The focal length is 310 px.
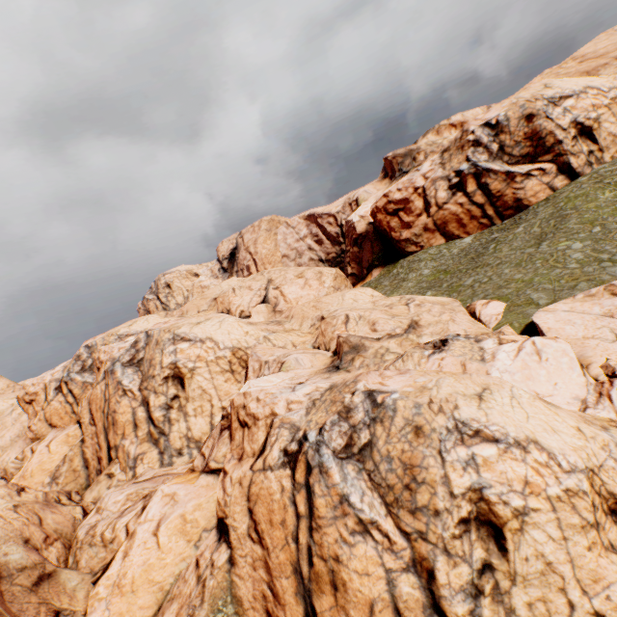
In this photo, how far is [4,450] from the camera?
130 ft

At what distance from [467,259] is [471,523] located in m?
34.0

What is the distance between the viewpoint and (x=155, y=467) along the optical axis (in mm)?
26703

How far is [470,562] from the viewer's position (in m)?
8.82

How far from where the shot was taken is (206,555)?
13891mm

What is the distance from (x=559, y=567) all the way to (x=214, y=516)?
14749 millimetres

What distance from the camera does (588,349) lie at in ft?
52.2

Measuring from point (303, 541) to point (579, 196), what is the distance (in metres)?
41.6

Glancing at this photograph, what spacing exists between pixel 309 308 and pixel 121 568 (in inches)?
1120

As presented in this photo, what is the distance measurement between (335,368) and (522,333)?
41.3 ft

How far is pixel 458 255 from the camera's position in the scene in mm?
40000

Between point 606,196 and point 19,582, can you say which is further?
point 606,196

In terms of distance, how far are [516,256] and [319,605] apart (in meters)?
32.0

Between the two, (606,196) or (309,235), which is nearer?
(606,196)

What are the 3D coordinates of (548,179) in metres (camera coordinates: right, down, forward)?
(29.70, -15.96, 38.25)

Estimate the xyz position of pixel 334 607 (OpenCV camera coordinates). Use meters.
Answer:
(0.80, 9.39, 9.68)

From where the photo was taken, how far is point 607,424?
12336 mm

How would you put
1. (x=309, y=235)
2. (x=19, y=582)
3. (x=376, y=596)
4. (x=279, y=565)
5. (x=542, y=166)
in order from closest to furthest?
(x=376, y=596), (x=279, y=565), (x=19, y=582), (x=542, y=166), (x=309, y=235)

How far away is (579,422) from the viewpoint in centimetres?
1151

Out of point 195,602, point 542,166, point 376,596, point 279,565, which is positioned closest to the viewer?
point 376,596

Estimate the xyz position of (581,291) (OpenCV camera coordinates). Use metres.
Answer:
(18.63, -1.15, 21.03)

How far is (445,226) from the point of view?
147ft
